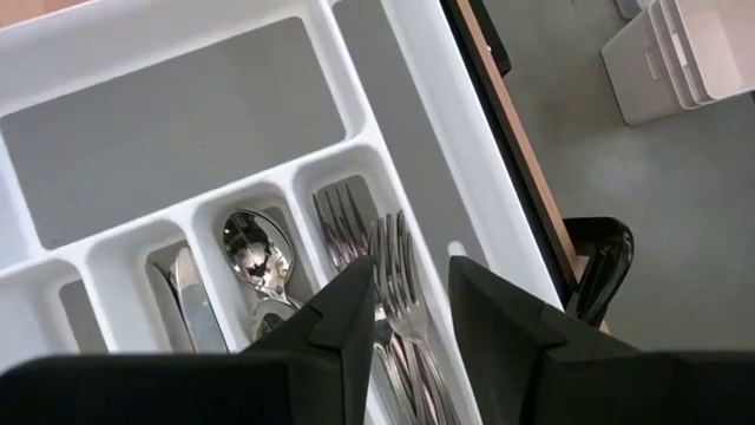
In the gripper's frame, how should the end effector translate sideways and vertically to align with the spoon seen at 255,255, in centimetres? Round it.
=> left: 8 and down: 5
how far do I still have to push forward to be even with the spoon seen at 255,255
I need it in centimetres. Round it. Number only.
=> 11
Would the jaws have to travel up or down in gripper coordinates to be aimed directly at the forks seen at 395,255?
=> down
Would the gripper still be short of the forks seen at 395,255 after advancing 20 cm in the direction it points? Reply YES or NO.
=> NO
